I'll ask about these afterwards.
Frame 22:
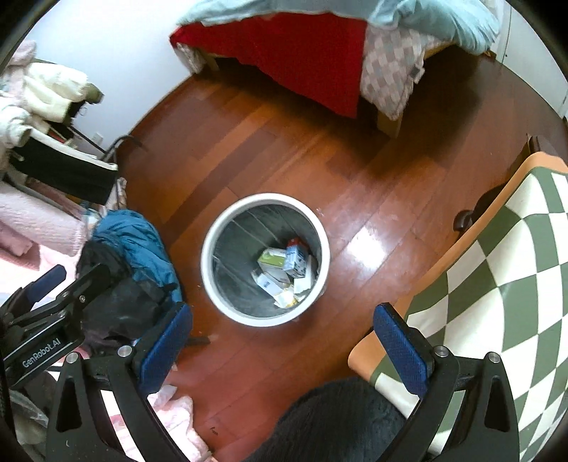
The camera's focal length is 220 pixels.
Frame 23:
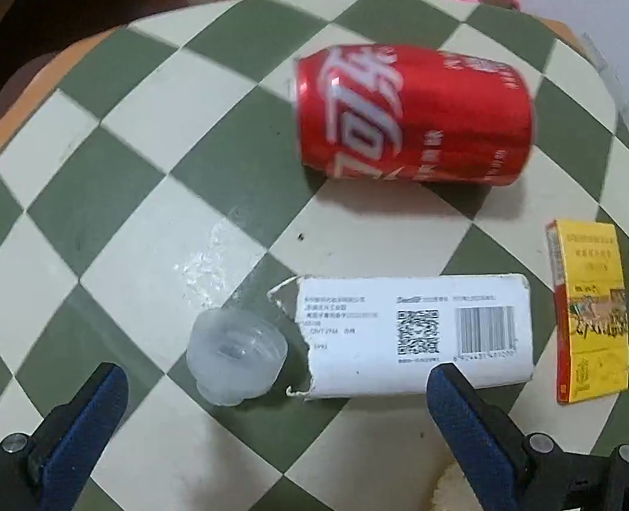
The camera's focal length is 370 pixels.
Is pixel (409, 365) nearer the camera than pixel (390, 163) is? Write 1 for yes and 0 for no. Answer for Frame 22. 1
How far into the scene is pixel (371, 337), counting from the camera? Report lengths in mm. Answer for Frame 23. 150 millimeters.
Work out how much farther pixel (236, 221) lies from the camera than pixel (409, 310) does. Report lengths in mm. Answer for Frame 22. Around 151 millimeters, I think.
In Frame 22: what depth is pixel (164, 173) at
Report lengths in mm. The camera is 974 millimeters from pixel (164, 173).
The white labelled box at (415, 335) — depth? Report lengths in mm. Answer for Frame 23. Depth: 150 millimeters.
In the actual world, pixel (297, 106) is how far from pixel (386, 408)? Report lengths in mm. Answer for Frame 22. roughly 1055 millimeters
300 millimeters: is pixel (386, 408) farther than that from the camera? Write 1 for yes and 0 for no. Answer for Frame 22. 0
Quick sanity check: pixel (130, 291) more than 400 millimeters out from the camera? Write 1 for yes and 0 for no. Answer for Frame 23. 0
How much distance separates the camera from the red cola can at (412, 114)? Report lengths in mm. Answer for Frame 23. It's 158 millimeters away.
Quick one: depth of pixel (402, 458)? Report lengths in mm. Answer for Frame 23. About 165 millimeters from the camera.
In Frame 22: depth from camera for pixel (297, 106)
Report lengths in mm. I'd say 863 millimeters.
